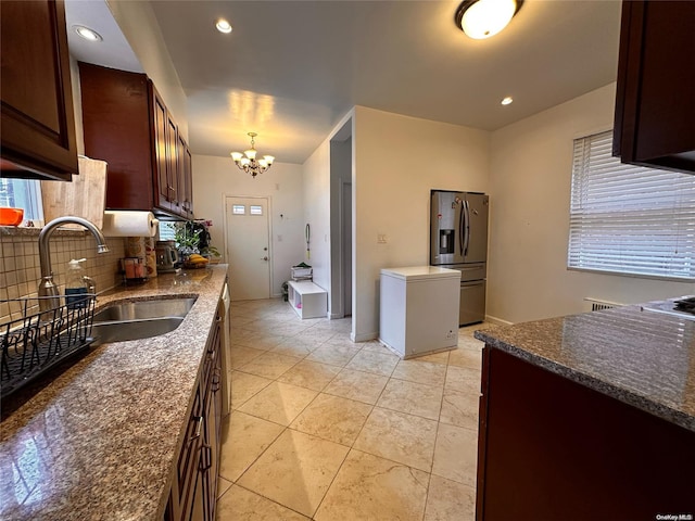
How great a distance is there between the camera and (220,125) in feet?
11.7

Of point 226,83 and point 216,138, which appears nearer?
point 226,83

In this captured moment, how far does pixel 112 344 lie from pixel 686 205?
3.82m

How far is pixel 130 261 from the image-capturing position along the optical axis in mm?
2059

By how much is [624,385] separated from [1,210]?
1.93m

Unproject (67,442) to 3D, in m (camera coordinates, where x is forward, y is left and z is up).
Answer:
(0.49, 0.50, -0.33)

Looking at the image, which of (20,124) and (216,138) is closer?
(20,124)

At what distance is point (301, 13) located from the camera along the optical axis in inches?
70.4

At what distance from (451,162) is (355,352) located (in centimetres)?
268

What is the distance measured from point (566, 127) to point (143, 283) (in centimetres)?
429

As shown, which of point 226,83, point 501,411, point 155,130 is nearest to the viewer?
point 501,411

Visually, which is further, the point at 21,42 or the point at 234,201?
the point at 234,201

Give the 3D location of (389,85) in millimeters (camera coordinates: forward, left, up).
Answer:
(2635, -402, 1687)

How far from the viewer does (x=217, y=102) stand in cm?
298

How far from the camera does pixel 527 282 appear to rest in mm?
3402

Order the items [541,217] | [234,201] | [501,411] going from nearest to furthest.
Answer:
[501,411], [541,217], [234,201]

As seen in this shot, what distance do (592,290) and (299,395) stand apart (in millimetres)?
3040

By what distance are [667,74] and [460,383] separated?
2275 mm

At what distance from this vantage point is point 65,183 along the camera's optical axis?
1.28 m

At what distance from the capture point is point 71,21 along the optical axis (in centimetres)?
124

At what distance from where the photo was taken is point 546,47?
6.94ft

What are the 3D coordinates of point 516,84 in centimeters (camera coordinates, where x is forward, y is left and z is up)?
(262, -162, 169)

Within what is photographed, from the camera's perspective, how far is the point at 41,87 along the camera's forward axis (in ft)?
2.12
